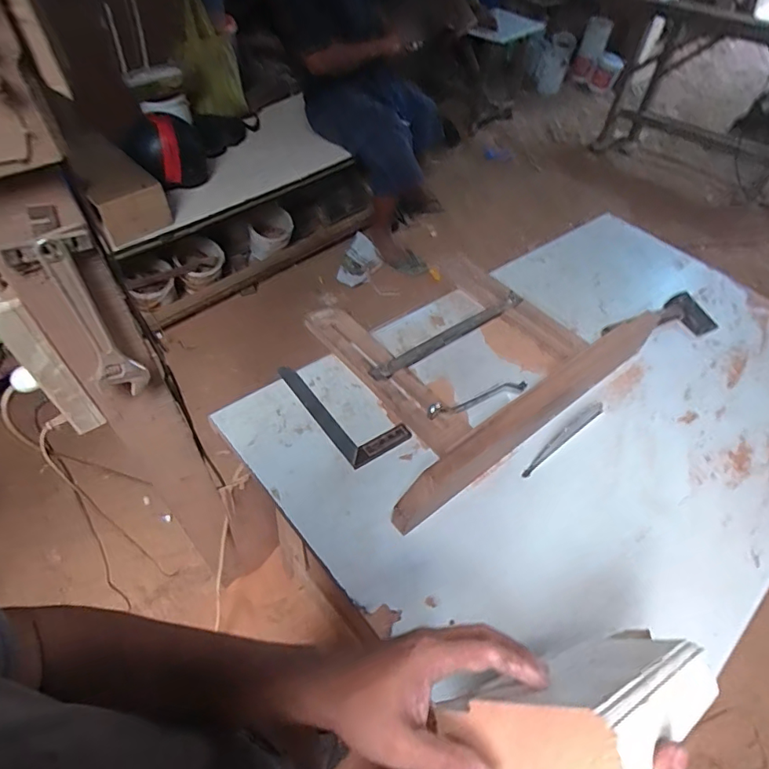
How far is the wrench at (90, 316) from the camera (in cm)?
60.4
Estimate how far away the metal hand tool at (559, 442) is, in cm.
85.0
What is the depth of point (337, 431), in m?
0.861
